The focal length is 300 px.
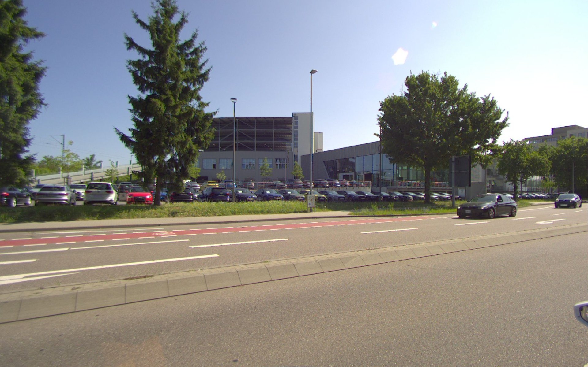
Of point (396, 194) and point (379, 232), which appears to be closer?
point (379, 232)

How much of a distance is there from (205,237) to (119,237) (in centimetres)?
276

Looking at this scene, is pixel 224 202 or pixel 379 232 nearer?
pixel 379 232

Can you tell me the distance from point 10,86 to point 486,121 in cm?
3560

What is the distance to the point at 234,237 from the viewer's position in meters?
9.39

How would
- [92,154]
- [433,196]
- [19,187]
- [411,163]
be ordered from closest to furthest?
[19,187], [411,163], [433,196], [92,154]

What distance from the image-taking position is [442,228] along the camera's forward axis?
11519 millimetres

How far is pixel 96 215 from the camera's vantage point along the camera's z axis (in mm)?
15701

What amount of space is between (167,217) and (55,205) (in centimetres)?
605

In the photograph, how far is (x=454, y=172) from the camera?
92.0 ft

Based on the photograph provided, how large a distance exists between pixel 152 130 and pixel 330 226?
1178cm

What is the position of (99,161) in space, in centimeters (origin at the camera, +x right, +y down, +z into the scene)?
(-4270, -495, 6556)

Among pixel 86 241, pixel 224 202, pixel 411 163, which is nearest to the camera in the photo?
pixel 86 241

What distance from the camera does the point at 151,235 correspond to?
1006 cm

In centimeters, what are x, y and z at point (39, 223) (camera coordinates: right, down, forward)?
(-1135, 159, 1333)

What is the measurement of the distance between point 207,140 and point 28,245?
1364cm

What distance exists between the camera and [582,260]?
6.40m

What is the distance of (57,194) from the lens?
18.7 metres

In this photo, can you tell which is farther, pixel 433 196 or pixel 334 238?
pixel 433 196

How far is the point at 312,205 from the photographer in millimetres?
23886

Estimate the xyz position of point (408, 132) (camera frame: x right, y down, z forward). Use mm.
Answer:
(10679, -4811, 28599)

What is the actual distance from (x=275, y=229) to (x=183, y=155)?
10.1 metres

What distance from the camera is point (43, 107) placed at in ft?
55.4
